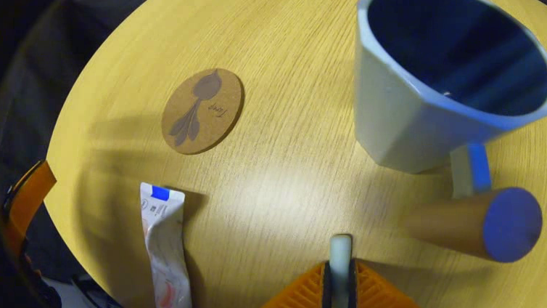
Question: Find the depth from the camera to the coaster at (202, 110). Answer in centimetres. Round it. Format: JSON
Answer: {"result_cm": 19}

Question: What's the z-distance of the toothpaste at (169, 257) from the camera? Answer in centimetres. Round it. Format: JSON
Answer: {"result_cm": 15}

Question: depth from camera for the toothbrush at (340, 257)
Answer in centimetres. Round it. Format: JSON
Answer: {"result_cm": 12}

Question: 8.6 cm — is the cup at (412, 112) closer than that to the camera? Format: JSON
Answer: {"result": true}

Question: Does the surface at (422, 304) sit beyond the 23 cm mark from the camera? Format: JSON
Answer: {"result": false}

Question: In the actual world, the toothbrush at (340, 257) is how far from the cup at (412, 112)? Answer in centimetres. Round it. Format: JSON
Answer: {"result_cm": 11}

